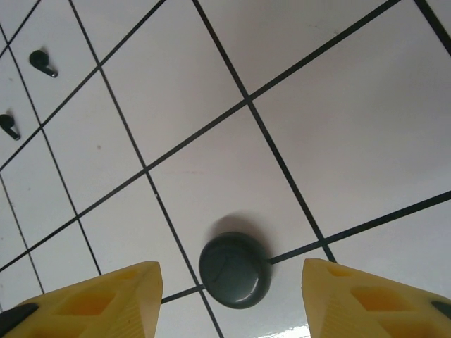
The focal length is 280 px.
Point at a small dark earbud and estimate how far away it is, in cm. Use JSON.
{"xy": [38, 58], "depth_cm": 25.8}
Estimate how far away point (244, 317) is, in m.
0.19
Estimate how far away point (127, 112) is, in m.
0.23
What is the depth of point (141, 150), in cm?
22.3
